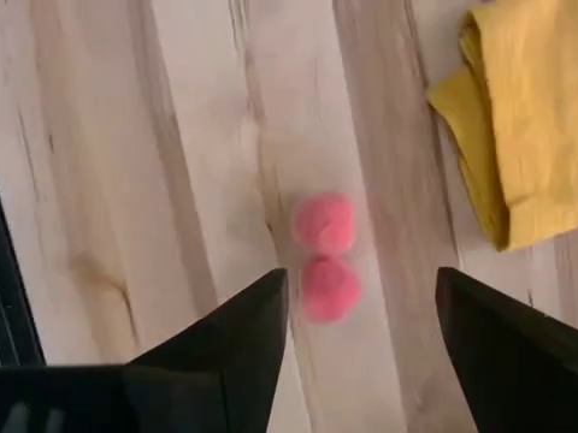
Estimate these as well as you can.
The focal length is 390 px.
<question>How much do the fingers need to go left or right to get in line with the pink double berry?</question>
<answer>Left 0.5 inches.</answer>
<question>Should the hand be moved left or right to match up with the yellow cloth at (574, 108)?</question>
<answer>Right.</answer>
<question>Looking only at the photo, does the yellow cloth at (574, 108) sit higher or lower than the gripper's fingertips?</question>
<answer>Higher.</answer>
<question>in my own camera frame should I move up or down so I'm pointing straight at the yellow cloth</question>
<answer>Up.</answer>
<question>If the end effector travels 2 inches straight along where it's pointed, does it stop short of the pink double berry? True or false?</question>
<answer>True.</answer>
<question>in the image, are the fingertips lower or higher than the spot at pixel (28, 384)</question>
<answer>Higher.</answer>
